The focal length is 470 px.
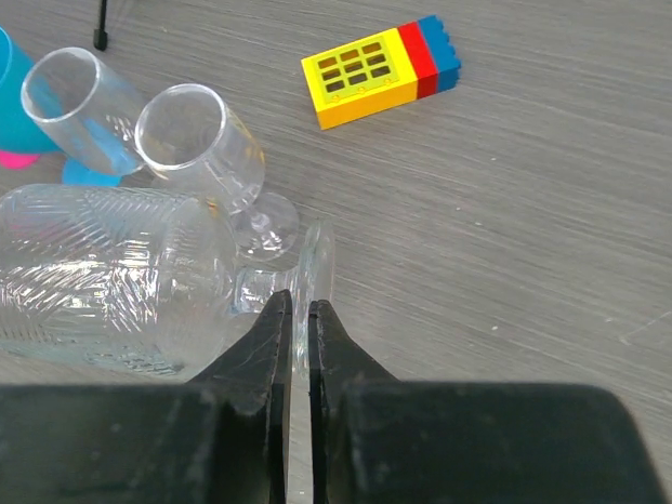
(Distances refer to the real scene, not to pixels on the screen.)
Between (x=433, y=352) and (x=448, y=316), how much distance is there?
0.03m

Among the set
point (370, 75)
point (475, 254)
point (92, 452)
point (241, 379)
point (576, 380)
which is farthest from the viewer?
point (370, 75)

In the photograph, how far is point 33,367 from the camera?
1.411ft

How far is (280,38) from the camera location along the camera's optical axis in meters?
0.51

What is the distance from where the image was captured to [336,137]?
46.0 centimetres

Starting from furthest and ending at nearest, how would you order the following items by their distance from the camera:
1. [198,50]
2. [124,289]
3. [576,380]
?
1. [198,50]
2. [576,380]
3. [124,289]

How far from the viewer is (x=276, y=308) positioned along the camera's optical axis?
0.13m

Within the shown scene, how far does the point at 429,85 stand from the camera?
44.4cm

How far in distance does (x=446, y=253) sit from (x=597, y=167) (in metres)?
0.15

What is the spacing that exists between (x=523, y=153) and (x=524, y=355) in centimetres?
17.9

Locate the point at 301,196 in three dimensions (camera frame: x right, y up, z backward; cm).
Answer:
(-3.4, 5.3, -44.5)

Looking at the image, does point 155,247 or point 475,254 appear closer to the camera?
point 155,247

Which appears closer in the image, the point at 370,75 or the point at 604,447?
the point at 604,447

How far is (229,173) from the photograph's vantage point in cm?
28.9

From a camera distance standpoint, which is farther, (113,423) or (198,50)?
(198,50)

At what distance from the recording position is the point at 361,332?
15.73 inches

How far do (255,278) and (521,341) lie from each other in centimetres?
28.2

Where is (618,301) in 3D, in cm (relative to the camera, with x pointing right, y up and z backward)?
(22.3, -3.9, -38.0)

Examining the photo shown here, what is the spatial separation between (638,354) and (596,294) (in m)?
0.05

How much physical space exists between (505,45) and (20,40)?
0.57 metres

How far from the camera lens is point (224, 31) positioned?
1.706 feet

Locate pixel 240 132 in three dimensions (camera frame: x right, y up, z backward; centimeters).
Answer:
(-5.9, 7.3, -28.5)

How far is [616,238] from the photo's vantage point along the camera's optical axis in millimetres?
395
